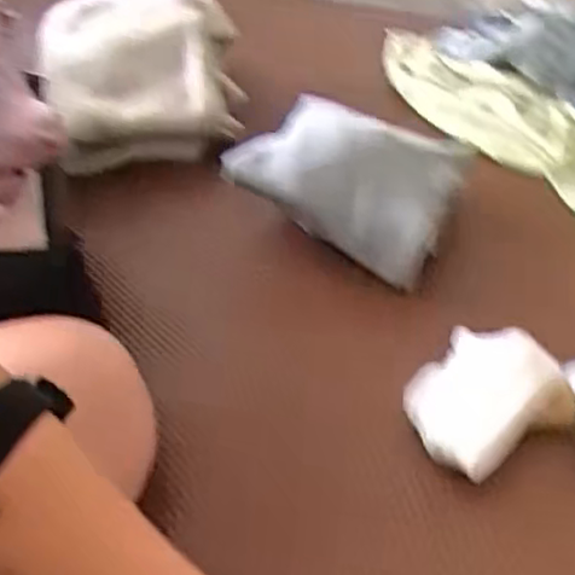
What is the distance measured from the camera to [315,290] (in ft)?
2.127

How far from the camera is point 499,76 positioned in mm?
835

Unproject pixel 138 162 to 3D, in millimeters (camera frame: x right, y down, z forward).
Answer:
(-142, -119, 780)

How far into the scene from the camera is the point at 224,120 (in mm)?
804

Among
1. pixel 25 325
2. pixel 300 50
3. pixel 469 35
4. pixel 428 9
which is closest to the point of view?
pixel 25 325

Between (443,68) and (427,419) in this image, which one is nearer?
(427,419)

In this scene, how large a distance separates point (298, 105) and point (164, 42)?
175mm

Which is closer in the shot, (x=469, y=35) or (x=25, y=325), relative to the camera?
(x=25, y=325)

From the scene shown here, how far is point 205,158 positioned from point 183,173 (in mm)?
29

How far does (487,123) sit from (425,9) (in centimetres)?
31.3

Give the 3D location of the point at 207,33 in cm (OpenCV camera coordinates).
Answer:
(-8.3, -26.1, 84.2)

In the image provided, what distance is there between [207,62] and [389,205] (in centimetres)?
30.2

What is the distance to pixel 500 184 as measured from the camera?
0.750m

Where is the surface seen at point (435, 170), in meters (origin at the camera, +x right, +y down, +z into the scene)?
(0.121, -0.096, 0.680)

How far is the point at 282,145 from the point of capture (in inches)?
27.36

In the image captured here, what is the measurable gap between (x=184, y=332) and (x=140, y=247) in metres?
0.089

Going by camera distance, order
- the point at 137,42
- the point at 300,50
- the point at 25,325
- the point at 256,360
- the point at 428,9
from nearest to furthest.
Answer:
the point at 25,325 < the point at 256,360 < the point at 137,42 < the point at 428,9 < the point at 300,50

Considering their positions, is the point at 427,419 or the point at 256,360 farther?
the point at 256,360

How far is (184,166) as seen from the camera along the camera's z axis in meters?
0.785

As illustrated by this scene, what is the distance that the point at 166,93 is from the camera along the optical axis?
78.9cm

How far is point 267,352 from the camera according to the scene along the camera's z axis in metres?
0.652

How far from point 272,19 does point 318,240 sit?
58.2cm

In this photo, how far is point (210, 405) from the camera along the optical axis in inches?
26.47
